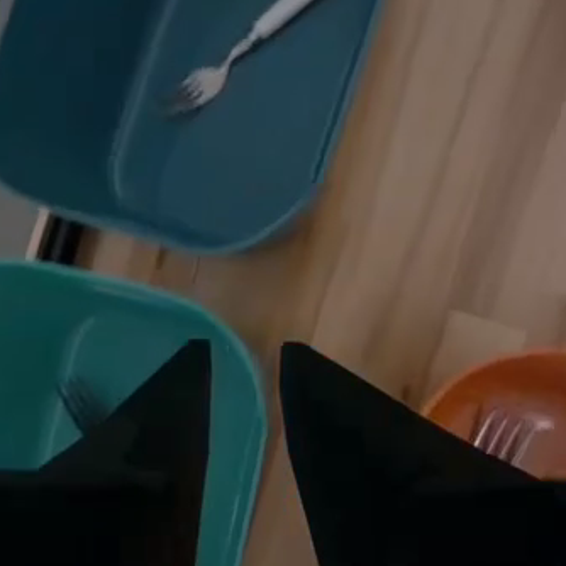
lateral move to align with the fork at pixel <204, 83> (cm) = left 1.2
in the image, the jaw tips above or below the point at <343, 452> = above
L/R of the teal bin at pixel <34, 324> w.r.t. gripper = left
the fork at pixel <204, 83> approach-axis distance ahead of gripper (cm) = 30.2
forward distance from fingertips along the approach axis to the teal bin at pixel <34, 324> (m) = 0.221
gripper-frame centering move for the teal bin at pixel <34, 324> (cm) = left 12.0 / down 9.2
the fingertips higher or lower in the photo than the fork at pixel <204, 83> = lower
